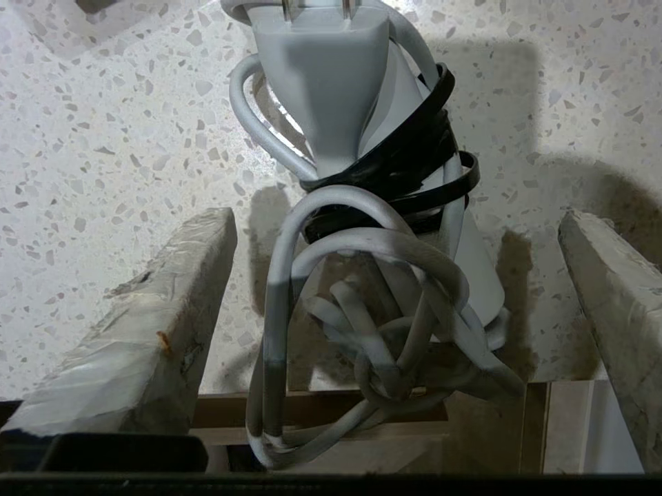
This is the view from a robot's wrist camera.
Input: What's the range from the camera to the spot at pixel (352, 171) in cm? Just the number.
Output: 11.6
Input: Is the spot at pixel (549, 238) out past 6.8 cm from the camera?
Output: yes
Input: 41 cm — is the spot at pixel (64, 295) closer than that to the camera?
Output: yes
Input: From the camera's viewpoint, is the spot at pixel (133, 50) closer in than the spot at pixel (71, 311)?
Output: yes
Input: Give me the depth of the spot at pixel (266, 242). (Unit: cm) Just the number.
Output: 17.0
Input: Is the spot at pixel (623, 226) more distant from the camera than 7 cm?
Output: yes
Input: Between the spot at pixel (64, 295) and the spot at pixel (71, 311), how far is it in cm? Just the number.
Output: 0.7
